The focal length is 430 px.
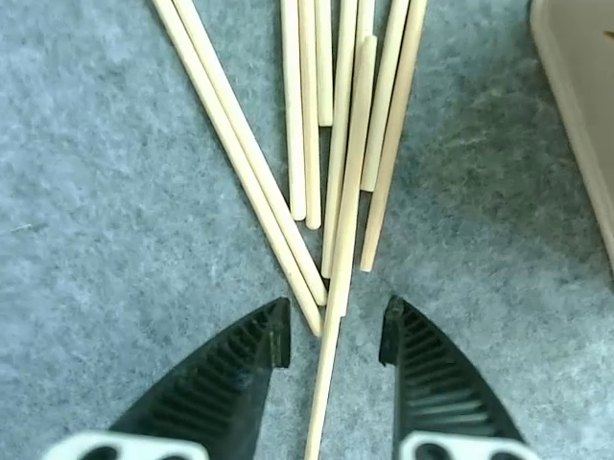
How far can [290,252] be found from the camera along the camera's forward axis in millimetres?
162

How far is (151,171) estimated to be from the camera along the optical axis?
0.15 m

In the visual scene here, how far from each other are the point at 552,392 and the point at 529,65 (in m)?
0.14

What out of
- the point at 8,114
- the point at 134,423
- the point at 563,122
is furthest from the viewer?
the point at 563,122

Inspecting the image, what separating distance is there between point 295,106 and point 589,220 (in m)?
0.13

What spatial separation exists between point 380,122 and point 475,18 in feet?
0.17

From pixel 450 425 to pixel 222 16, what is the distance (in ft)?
0.47

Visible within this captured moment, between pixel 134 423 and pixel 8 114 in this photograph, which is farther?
pixel 8 114

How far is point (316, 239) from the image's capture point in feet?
0.54

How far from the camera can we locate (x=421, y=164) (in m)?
0.17

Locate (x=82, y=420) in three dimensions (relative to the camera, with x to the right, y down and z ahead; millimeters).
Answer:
(-91, 73, 168)

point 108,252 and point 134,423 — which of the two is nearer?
point 134,423

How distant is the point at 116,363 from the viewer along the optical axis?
16.5cm

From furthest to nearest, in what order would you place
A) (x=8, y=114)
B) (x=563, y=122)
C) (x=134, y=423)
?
(x=563, y=122), (x=8, y=114), (x=134, y=423)

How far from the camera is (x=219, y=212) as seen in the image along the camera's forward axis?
159 mm

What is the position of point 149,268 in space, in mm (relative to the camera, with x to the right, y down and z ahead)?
(-62, 14, 159)

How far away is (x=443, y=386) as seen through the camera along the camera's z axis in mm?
92

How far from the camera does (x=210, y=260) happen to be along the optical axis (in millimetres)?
162

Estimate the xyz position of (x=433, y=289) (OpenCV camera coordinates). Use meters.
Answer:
(0.046, 0.024, 0.173)

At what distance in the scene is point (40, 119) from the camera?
0.15m

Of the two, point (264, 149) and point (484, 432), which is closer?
point (484, 432)

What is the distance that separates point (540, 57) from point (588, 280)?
0.302 feet
